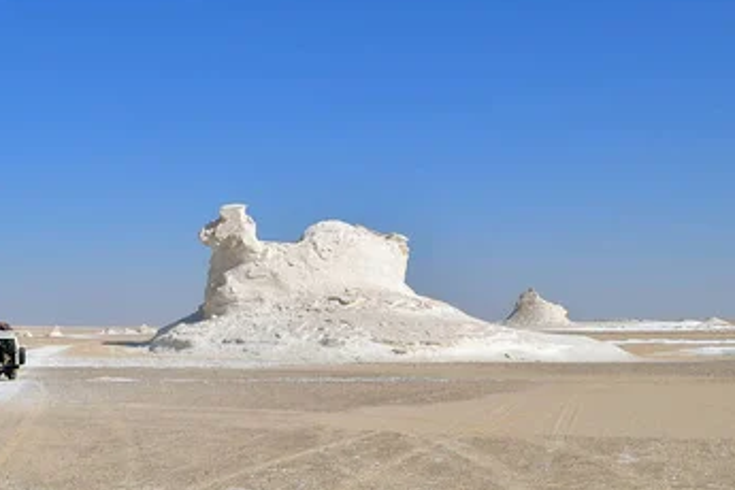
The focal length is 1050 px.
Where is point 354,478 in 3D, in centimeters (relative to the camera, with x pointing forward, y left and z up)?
(1084, 13, -244)

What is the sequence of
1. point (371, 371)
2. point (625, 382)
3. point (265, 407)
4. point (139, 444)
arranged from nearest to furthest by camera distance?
1. point (139, 444)
2. point (265, 407)
3. point (625, 382)
4. point (371, 371)

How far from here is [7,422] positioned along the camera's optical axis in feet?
54.9

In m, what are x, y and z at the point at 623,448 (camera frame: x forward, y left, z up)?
(13.48, -3.27, -2.61)

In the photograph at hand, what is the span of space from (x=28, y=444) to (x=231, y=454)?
122 inches

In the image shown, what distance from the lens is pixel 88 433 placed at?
49.6 feet

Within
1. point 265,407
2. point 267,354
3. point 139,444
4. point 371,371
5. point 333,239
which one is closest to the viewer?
point 139,444

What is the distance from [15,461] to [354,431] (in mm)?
5103

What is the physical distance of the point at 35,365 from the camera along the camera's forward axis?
38.4m

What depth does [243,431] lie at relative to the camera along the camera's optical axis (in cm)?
1538

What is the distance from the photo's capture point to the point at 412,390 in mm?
24041

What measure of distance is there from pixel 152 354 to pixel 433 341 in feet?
40.2

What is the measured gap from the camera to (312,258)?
48342 mm

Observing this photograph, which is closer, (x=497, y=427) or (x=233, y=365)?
(x=497, y=427)

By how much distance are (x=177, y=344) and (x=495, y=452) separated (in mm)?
33469

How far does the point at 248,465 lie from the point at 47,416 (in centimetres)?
729

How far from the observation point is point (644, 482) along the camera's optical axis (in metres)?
10.7

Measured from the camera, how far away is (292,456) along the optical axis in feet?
41.1

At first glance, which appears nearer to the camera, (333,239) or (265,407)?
(265,407)

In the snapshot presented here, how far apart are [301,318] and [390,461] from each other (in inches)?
1260

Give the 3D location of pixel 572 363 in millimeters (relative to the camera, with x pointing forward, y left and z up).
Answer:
(40203, -7799, -4535)

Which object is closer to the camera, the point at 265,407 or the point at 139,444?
the point at 139,444

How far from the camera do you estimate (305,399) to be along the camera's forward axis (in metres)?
21.4
